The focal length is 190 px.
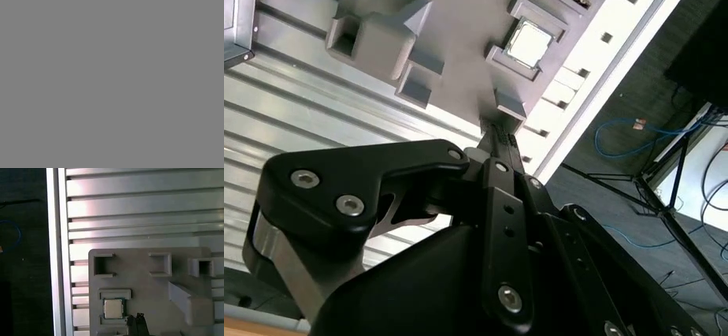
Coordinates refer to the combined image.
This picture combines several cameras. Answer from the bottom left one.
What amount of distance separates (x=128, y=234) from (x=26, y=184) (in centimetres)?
118.0

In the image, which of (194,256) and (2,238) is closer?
(194,256)

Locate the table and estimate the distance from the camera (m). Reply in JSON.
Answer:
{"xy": [163, 203], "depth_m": 0.349}

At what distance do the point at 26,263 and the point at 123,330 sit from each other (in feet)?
3.587

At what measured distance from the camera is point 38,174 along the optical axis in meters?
1.279

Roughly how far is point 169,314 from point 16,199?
128.5 cm

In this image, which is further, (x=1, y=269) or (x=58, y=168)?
(x=1, y=269)

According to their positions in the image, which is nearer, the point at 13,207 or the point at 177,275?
the point at 177,275

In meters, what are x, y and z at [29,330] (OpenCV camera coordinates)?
(-0.519, 0.499, 1.260)

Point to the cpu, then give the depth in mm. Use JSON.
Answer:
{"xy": [113, 309], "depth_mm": 334}

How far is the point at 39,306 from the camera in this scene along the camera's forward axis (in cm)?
125.6

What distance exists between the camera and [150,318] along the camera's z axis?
1.120 ft

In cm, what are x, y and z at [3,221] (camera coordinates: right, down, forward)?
(-71.1, -20.3, 130.5)

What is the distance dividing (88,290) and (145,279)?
10.4 centimetres

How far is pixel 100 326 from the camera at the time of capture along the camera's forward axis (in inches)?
13.53

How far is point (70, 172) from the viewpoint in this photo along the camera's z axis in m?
0.368

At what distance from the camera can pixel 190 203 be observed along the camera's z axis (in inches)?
13.55

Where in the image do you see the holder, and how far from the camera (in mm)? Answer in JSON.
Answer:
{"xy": [178, 262], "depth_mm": 339}

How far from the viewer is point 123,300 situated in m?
0.335

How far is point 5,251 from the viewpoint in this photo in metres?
1.294
